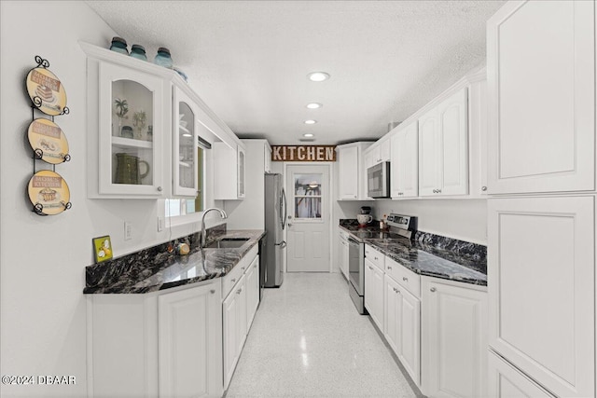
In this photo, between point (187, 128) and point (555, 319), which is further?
point (187, 128)

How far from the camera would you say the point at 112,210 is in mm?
1759

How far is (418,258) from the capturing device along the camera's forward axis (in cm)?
237

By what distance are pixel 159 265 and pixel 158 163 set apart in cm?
78

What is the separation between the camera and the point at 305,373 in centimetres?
233

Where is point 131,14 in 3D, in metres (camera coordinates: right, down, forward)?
(-0.90, -1.00, 1.63)

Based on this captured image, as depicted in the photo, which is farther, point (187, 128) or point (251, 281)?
point (251, 281)

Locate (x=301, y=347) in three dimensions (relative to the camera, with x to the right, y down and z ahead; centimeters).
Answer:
(3, 135, 273)

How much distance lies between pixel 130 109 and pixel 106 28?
496 millimetres

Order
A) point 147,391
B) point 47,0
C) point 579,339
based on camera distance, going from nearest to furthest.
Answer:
1. point 579,339
2. point 47,0
3. point 147,391

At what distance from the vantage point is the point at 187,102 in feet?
6.66

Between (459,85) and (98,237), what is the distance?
2.44 metres

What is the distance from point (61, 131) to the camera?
138cm

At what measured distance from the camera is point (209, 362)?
5.90 ft

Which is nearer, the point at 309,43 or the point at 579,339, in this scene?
the point at 579,339

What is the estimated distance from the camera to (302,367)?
241 centimetres

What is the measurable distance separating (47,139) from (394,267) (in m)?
2.35

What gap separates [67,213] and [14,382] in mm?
698

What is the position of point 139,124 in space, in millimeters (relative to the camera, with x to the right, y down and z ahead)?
(-907, -426, 1715)

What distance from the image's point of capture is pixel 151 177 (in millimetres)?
1729

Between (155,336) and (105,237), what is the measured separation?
2.02ft

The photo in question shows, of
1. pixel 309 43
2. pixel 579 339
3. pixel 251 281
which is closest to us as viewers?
pixel 579 339

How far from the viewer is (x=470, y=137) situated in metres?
1.99
